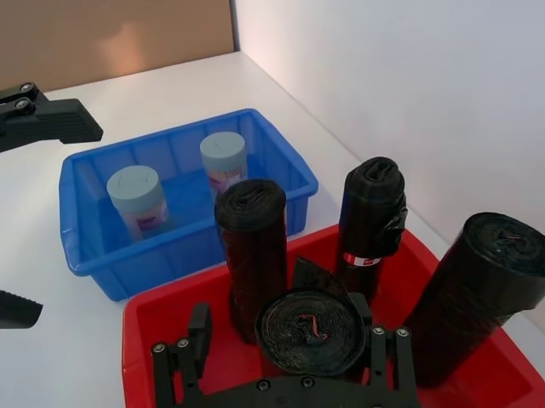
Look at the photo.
camera depth of the cotton swabs seen at <135, 194>:
31.6 cm
real distance the blue box seen at <183, 256> to the cotton swabs seen at <135, 194>:
7.4 cm
camera range to the blue box seen at <183, 256>:
32.0 cm
depth reading for point <296, 314>:
14.1 cm
